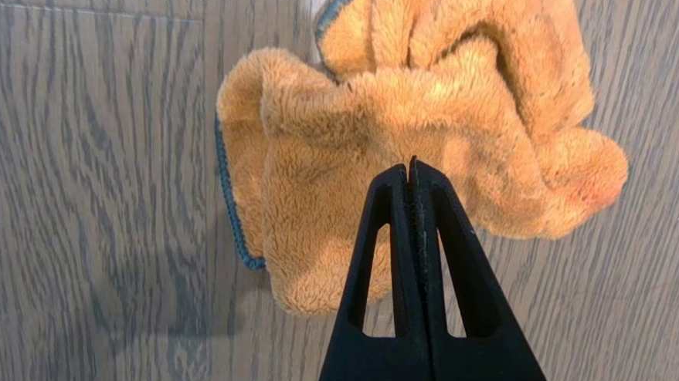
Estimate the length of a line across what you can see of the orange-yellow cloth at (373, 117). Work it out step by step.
Real size ≈ 16.8 cm
Opposite edges: (219, 168), (584, 49)
Size in the image = sqrt((584 - 219)^2 + (168 - 49)^2) = 384 px
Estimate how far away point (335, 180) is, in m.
0.201
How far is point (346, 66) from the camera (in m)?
0.215
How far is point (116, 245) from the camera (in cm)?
24.3
